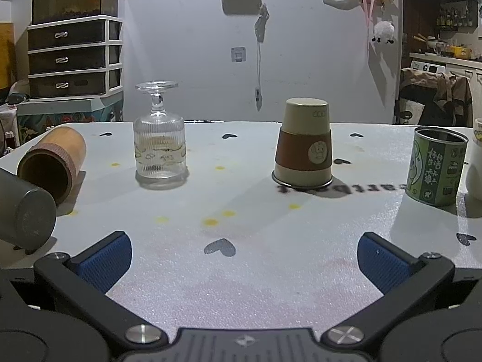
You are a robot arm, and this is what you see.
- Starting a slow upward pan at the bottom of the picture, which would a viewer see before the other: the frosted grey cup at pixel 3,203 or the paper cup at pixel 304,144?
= the frosted grey cup
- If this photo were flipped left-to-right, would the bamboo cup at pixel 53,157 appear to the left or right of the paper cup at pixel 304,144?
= right
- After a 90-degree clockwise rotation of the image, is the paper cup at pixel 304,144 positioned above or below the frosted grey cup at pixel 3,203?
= below
